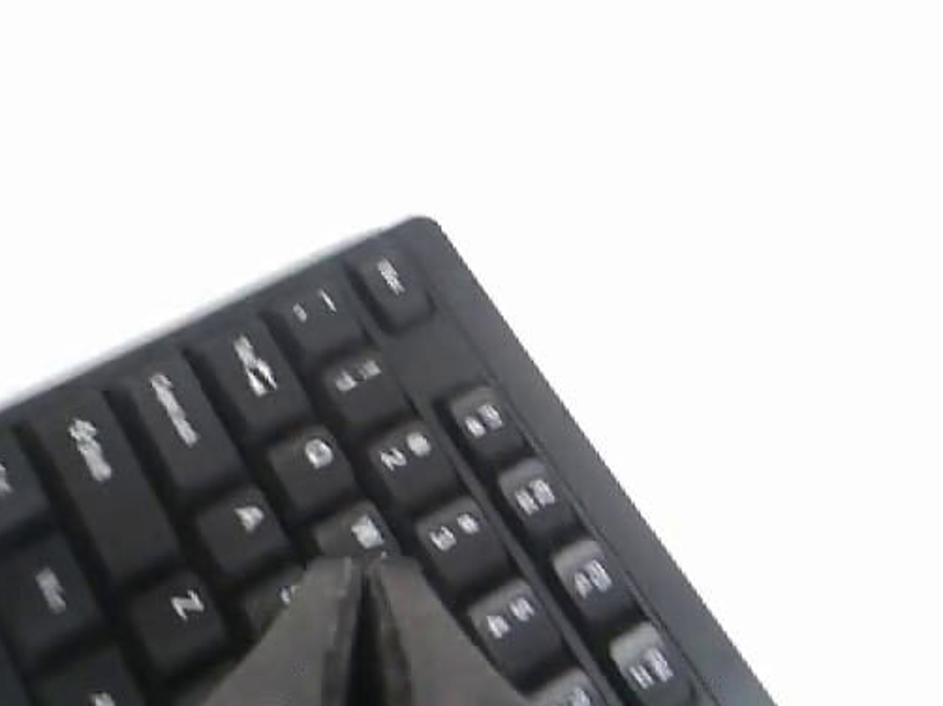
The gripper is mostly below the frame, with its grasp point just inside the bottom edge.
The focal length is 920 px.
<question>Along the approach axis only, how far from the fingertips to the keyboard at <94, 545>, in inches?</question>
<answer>2.4 inches</answer>
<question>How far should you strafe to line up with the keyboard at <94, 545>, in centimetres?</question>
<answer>Left 5.1 centimetres</answer>
